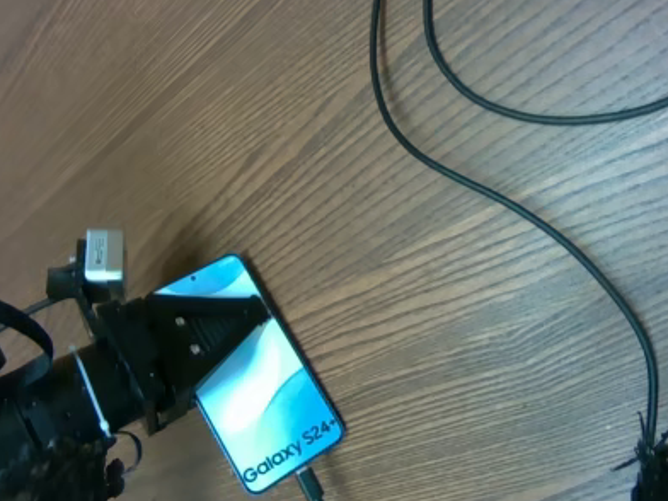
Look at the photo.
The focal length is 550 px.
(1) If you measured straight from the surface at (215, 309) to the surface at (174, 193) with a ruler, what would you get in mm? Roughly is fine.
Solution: 138
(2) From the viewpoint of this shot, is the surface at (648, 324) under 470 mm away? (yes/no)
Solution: Yes.
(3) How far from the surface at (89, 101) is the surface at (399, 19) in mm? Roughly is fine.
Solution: 318
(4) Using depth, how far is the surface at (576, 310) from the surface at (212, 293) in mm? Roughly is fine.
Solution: 248
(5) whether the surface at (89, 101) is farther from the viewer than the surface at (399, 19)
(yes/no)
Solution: Yes.
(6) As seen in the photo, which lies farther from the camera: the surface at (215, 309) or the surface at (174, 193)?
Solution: surface at (174, 193)
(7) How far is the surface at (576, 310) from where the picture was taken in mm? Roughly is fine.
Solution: 302
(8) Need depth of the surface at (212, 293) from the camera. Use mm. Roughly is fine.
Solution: 407
